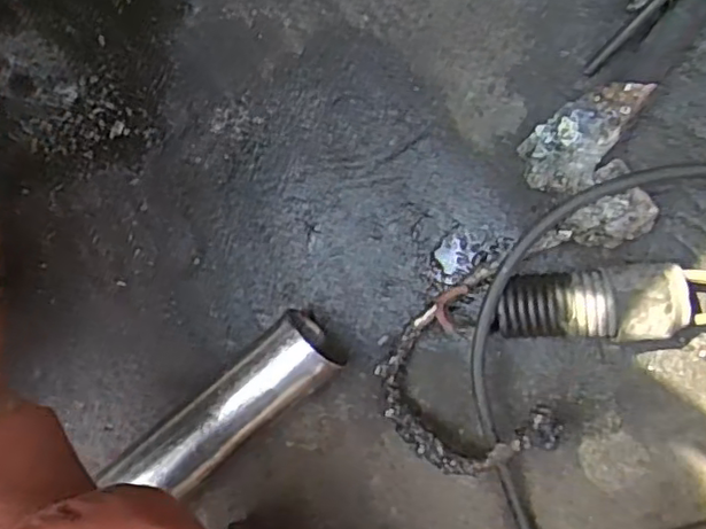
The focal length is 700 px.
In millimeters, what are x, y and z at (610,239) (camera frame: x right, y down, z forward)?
(109, -11, 289)

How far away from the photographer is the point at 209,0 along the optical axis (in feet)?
1.109

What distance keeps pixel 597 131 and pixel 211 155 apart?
0.582 feet

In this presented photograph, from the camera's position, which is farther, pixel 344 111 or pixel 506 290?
pixel 344 111

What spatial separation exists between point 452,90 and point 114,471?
0.227 m

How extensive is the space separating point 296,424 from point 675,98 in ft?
0.741

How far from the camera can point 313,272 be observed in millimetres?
327

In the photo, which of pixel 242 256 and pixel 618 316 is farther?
pixel 242 256

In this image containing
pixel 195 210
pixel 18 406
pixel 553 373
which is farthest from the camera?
pixel 195 210

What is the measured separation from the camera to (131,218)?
1.130 feet

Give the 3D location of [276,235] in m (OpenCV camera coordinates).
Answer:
(-0.036, -0.014, 0.331)

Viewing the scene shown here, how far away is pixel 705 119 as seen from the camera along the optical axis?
0.297 metres

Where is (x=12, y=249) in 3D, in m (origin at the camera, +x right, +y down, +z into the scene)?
(-0.167, -0.007, 0.352)

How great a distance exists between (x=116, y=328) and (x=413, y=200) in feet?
0.512

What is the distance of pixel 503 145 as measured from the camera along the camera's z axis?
312mm

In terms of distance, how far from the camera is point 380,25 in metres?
0.325

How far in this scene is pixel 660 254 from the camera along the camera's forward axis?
30.0 cm

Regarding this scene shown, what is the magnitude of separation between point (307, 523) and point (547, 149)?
0.200m

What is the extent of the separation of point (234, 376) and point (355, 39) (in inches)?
6.46

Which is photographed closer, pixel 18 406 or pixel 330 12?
pixel 18 406

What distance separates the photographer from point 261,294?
33.2 centimetres

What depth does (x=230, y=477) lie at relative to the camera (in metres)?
0.332

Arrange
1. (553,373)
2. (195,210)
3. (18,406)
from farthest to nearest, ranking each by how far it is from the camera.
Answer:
(195,210), (553,373), (18,406)
